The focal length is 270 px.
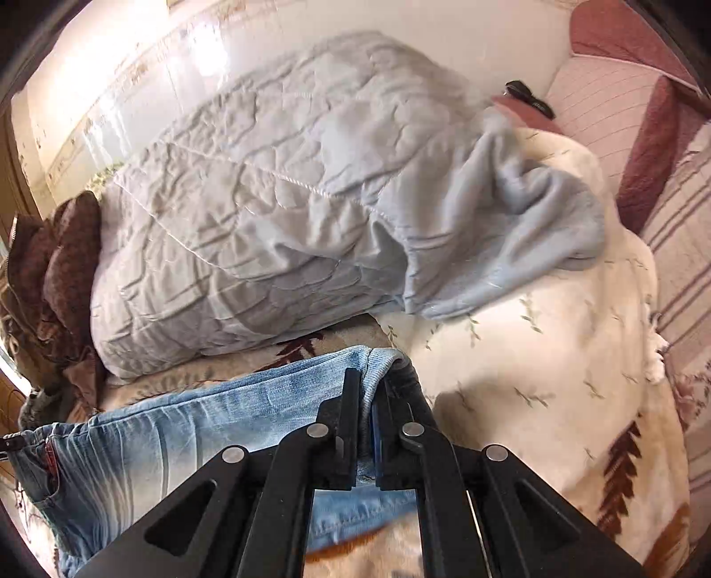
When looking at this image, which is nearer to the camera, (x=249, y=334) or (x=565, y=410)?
(x=565, y=410)

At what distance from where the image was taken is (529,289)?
0.154 metres

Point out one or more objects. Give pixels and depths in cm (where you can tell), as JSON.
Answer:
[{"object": "pale blue quilted duvet", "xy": [275, 208], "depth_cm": 18.3}, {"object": "pink striped pillow", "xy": [613, 102]}, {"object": "jeans", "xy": [177, 427]}]

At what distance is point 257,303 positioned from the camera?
22.6 centimetres

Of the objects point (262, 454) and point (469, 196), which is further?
point (469, 196)

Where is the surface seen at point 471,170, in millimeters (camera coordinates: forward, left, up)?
(145, -69, 83)

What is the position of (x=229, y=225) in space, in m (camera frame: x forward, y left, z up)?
(0.193, 0.104, 0.063)

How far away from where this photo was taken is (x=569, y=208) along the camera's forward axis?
5.47 inches

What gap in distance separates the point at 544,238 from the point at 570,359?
0.081 meters

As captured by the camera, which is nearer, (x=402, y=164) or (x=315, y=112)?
(x=402, y=164)

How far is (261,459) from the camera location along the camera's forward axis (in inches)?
2.67

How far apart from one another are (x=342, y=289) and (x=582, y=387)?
0.650ft

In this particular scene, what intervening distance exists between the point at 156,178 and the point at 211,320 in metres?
0.216

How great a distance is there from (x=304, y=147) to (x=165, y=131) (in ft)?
0.981

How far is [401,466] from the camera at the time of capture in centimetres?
6.7

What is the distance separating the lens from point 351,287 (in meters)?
0.224

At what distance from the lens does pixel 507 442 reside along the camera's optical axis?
0.137 m

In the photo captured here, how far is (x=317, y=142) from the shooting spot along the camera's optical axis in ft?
0.583
